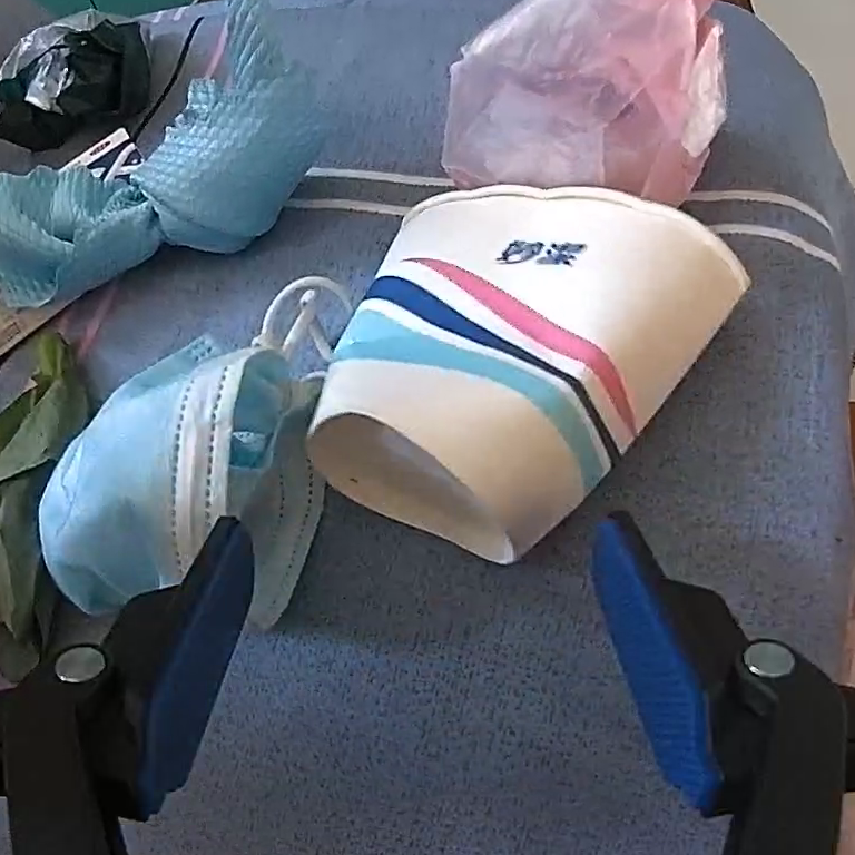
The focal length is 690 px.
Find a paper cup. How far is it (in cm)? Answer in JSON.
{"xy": [522, 332], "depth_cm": 13.3}
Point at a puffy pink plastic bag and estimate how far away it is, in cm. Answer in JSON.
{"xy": [596, 80], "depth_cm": 14.7}
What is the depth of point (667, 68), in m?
0.14
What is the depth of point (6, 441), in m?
0.17
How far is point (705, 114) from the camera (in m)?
0.15
